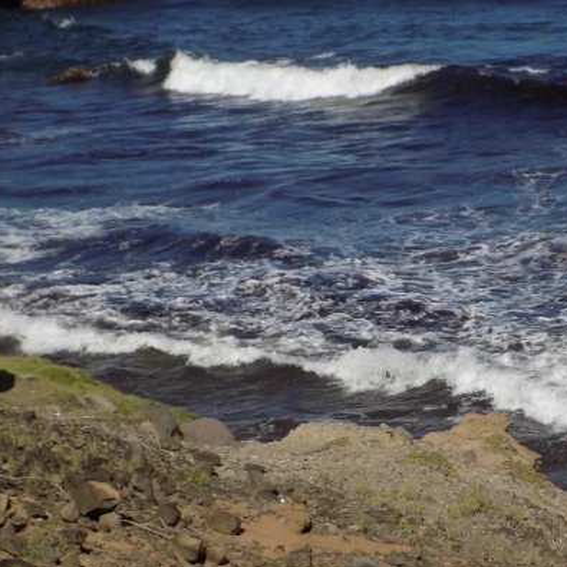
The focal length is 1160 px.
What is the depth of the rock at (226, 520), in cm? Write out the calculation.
Edges: (206, 515), (242, 529)
True size ≈ 24.0 cm
Apparent size = sqrt((242 - 206)^2 + (529 - 515)^2) = 39 px
Distance from the camera = focal length * true size / apparent size = 1160 * 24.0 / 39 = 713.8 cm
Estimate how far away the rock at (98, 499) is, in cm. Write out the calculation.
Edges: (72, 499), (119, 499)
True size ≈ 27.7 cm
Apparent size = 119 - 72 = 47 px
Distance from the camera = focal length * true size / apparent size = 1160 * 27.7 / 47 = 683.7 cm
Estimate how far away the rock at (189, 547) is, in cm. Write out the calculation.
Edges: (173, 548), (206, 548)
True size ≈ 18.5 cm
Apparent size = 206 - 173 = 33 px
Distance from the camera = focal length * true size / apparent size = 1160 * 18.5 / 33 = 650.3 cm
